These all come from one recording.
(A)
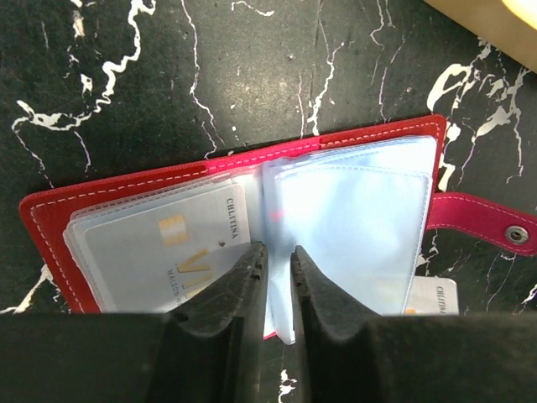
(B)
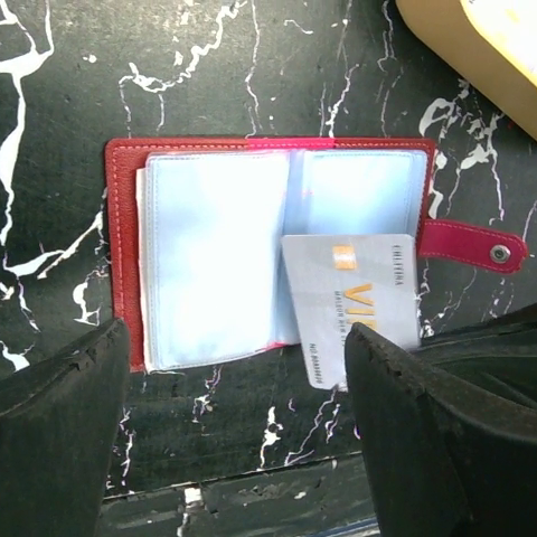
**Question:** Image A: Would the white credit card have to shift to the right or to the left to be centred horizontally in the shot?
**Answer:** left

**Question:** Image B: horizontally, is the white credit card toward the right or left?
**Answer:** right

